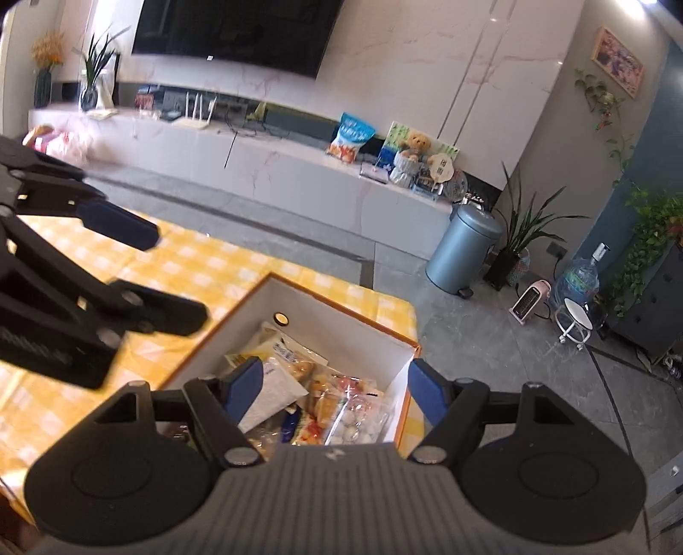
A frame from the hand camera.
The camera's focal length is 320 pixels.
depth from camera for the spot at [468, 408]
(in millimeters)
Looks like 75 millimeters.
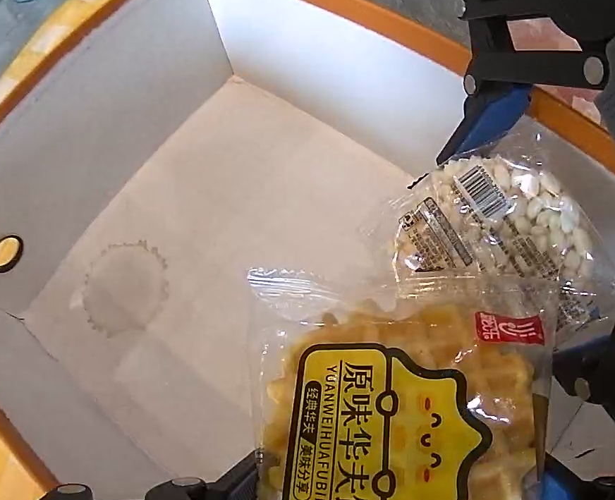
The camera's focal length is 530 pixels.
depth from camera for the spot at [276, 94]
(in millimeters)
Looks like 286 millimeters.
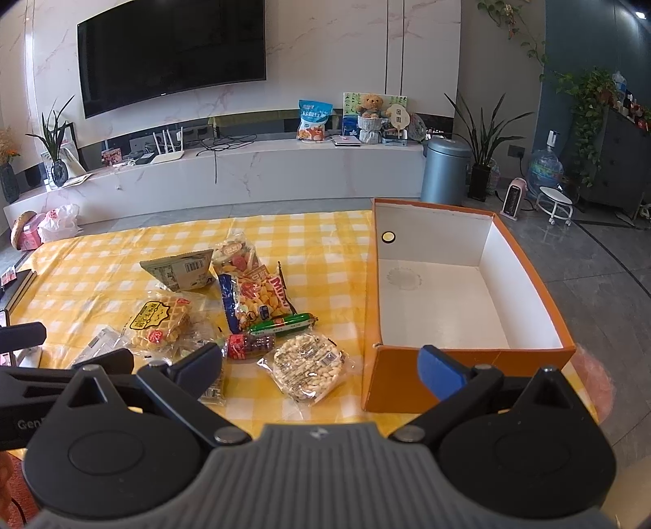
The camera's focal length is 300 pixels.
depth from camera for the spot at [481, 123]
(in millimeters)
Looks like 1585 millimeters.
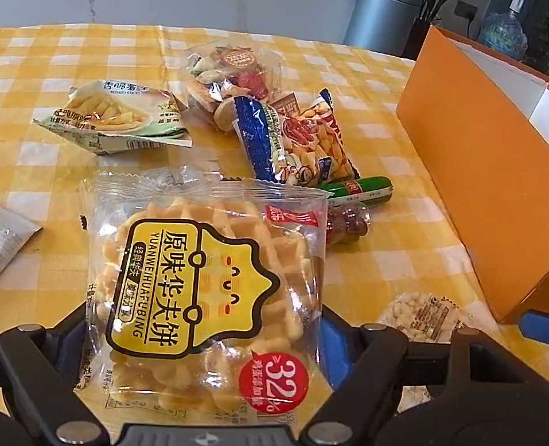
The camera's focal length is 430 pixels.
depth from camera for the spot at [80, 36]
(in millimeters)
Looks like 436 millimeters.
